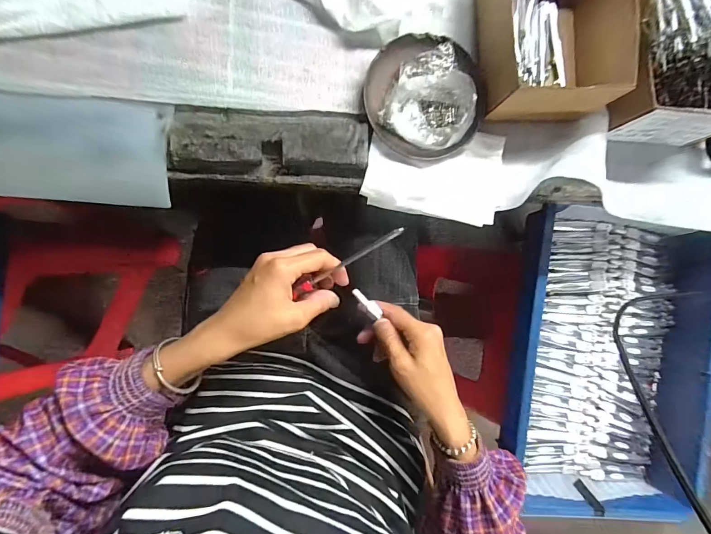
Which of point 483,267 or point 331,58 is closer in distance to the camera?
point 331,58

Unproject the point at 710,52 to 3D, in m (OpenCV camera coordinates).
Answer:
(0.314, -0.190, 0.314)

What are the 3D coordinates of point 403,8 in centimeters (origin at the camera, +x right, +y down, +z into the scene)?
(4.6, -24.4, 33.7)

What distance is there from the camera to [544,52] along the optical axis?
364 millimetres

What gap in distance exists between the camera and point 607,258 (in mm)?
522

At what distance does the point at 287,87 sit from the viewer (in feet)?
1.127

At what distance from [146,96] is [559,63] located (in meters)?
0.409

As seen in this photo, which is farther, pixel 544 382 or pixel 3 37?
pixel 544 382

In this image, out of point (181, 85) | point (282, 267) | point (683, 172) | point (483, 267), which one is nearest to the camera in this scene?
point (282, 267)

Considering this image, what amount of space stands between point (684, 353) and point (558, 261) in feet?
0.751

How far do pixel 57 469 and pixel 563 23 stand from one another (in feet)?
1.987

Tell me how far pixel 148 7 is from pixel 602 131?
1.463 ft

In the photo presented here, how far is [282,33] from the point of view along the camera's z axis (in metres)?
0.342

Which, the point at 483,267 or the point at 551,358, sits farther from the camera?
the point at 483,267

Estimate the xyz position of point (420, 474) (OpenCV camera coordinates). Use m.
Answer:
(0.074, 0.238, 0.400)

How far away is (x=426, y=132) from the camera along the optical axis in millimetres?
336

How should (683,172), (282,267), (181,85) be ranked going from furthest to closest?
1. (683,172)
2. (181,85)
3. (282,267)

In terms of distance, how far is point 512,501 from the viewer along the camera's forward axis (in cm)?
32.3

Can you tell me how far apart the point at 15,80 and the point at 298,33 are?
0.252 meters

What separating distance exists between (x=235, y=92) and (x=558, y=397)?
1.930 feet

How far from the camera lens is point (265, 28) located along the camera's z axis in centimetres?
34.0

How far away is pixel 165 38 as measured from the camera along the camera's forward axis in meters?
0.329

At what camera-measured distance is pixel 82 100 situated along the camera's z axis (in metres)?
0.322
